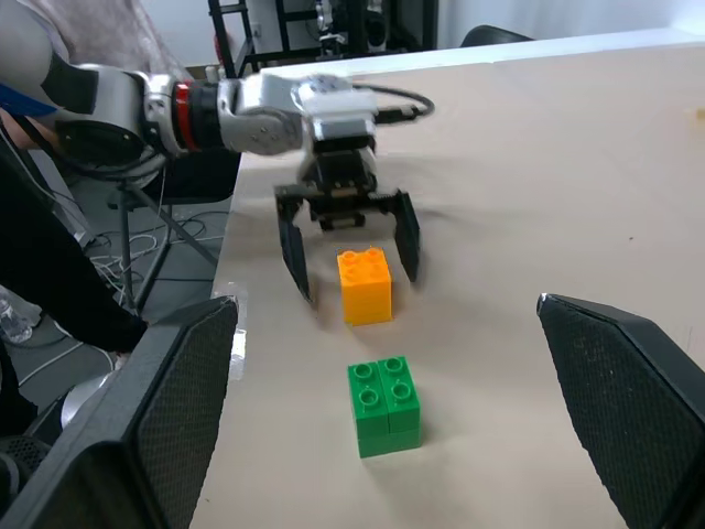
> How far back from the lens is point [438, 455], in cm? Round it.
Measured from the camera, point [438, 455] is 21 centimeters away.
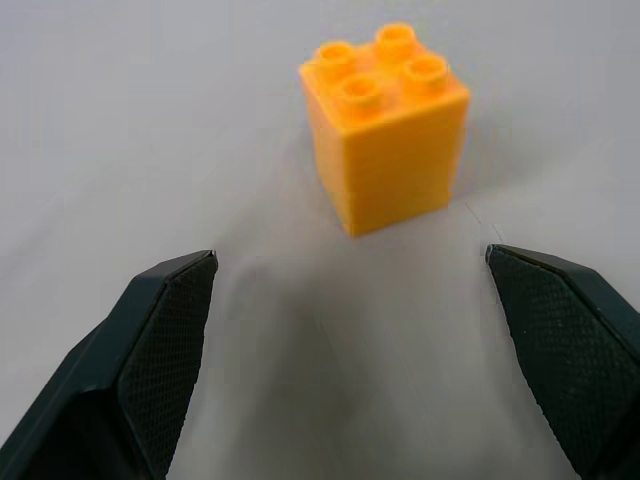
> How far back from the lens is point [242, 308], in cm? Round it.
Measured from the camera, point [242, 308] is 11 centimeters away.
